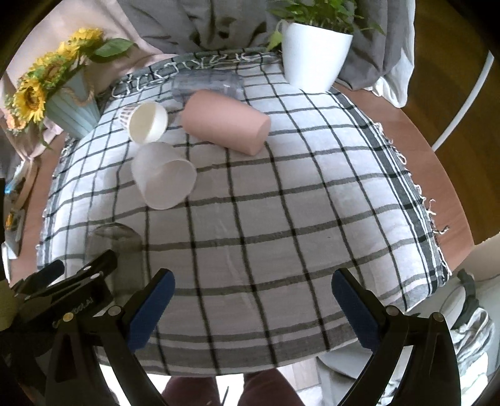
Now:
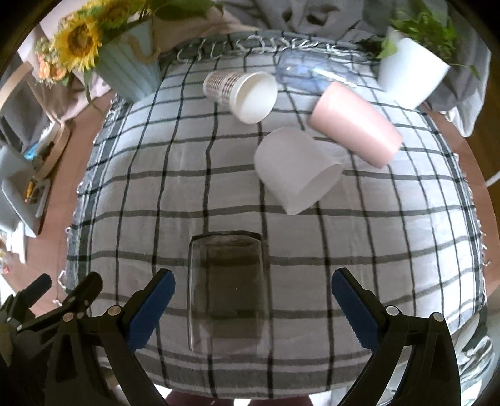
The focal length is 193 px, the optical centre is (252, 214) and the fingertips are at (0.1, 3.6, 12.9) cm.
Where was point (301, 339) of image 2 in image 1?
[171, 316]
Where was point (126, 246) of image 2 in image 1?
[70, 250]
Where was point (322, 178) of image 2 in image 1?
[170, 175]
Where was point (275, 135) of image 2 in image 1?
[143, 149]
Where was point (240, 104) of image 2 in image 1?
[135, 131]
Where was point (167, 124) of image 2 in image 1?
[97, 155]
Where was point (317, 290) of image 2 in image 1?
[186, 270]
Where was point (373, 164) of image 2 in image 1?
[245, 152]
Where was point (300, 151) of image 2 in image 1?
[154, 156]
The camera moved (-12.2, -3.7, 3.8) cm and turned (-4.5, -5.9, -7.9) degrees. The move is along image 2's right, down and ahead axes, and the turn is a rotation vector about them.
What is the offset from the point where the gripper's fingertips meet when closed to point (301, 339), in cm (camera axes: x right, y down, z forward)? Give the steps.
In image 1: (171, 316)
Lens distortion: too large to triangulate
Depth by eye ~ 15.3 cm
Right of the camera ~ 4.7 cm
Down from the camera ~ 12.1 cm
Offset = (right, down, depth) - fingertips = (4.7, 12.1, 15.3) - (0.1, 3.6, 12.9) = (4.6, 8.5, 2.4) cm
If I closed now, would that point be between the fingertips? no
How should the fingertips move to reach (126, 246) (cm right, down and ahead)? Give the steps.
In image 1: (70, 250)
Lens distortion: noticeable, but triangulation still works here
Corrected for the turn = (70, 250) rotated by (4.5, 5.9, 7.9) degrees = (103, 211)
Shift in y = 211 - 246 = -35 px
Pixels from centre = 211 - 214 = -3 px
Depth = (focal length * move down - pixels from centre * move ahead) / shift = (193 * (-3.7) - (-3) * 3.8) / (-35) = (-714.1 - (-11.4)) / (-35) = -702.7 / (-35) = 20.1 cm
Right of the camera ~ -15.8 cm
Down from the camera ~ 3.9 cm
Offset = (right, down, depth) - fingertips = (-15.8, 3.9, 20.1) - (0.1, 3.6, 12.9) = (-15.9, 0.3, 7.2) cm
If I closed now, would that point be between the fingertips? no
